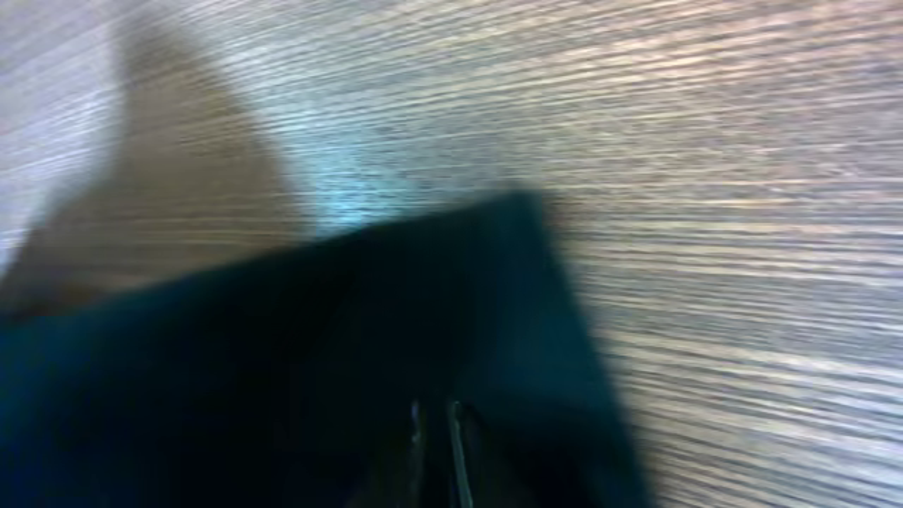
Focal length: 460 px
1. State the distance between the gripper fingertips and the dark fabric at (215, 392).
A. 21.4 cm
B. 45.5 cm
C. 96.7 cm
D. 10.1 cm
D. 10.1 cm
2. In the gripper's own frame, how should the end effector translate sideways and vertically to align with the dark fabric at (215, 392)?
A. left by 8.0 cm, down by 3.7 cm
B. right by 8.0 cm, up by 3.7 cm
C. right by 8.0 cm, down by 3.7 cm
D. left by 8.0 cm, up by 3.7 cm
A. left by 8.0 cm, down by 3.7 cm
